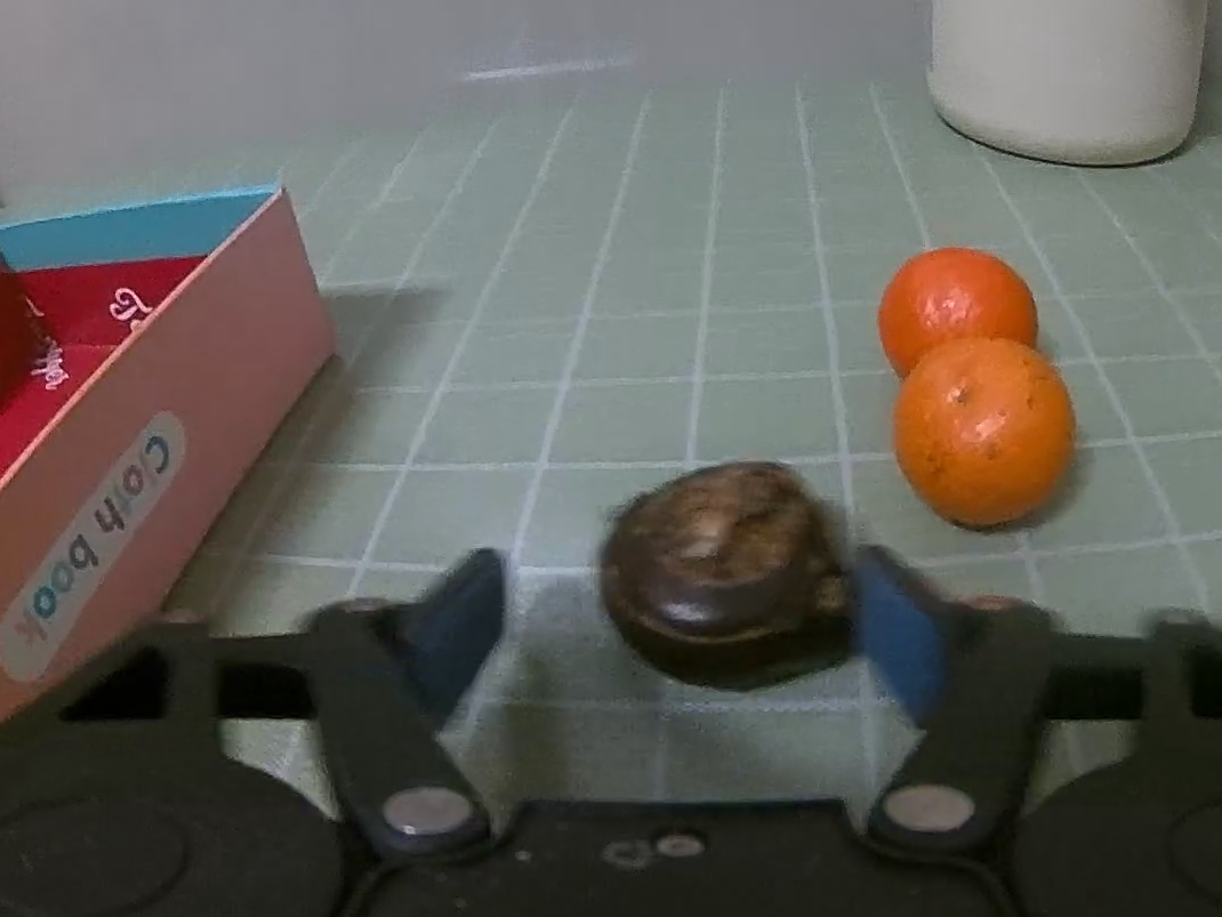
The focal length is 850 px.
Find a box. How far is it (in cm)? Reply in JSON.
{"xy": [160, 319], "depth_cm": 18.1}
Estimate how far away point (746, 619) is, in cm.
14.1
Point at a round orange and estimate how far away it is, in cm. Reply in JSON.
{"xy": [985, 421], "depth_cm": 16.3}
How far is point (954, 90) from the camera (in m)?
0.35
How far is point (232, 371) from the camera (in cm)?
21.2
